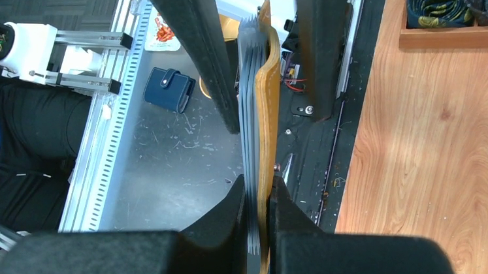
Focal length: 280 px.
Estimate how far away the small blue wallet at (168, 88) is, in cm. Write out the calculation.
Physical span ≈ 7.7 cm
Edge pixels: (162, 106), (176, 70)
Apparent span = √((176 - 162)² + (106 - 70)²) = 39 px
Depth = focal length · physical span / apparent span = 280 · 7.7 / 39 = 55.3 cm
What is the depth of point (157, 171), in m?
0.569
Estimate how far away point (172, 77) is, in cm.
55.7
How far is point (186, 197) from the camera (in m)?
0.535
